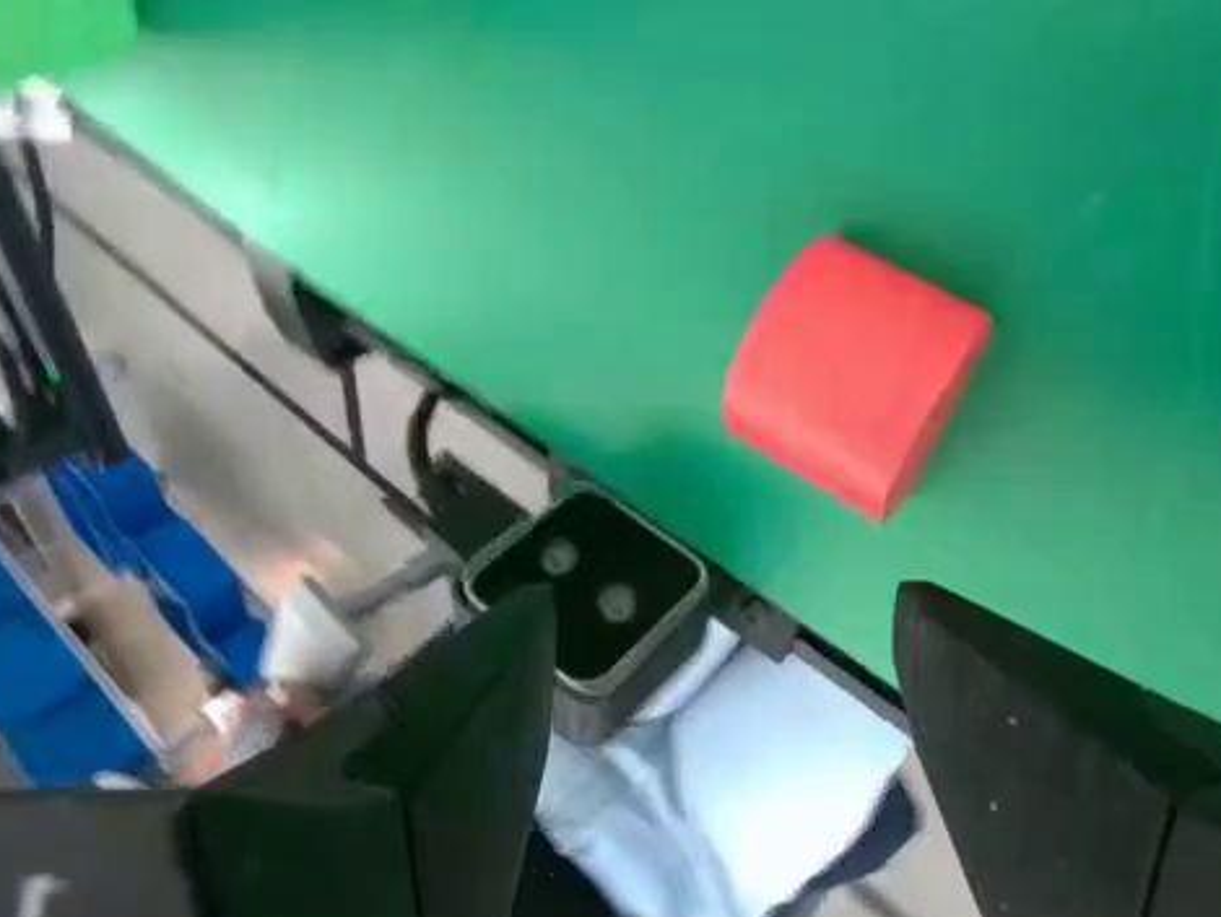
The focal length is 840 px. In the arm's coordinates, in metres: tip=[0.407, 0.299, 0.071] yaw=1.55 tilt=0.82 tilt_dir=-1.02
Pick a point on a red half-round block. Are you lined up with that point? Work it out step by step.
Red half-round block: at (855, 372)
Going straight down, the gripper lands at: (890, 449)
Error right in the image ≈ -0.010 m
Error up in the image ≈ 0.008 m
Image right, in the arm's axes = (cos(yaw), sin(yaw)) = (cos(1.55), sin(1.55)) = (0.021, 1.000)
Image up, in the arm's axes = (-sin(yaw), cos(yaw)) = (-1.000, 0.021)
Move = error right · image right + error up · image up = -0.010 · (0.021, 1.000) + 0.008 · (-1.000, 0.021) = (-0.008, -0.010) m
New position = tip + move = (0.407, 0.299) + (-0.008, -0.010) = (0.399, 0.289) m
Length of the move = √((-0.008)² + (-0.010)²) = 0.013 m
Lined up (within 0.02 m)? 0.013 < 0.02, so yes
